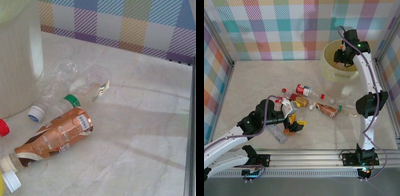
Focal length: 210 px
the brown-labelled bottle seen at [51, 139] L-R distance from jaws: Left 3.4 inches.
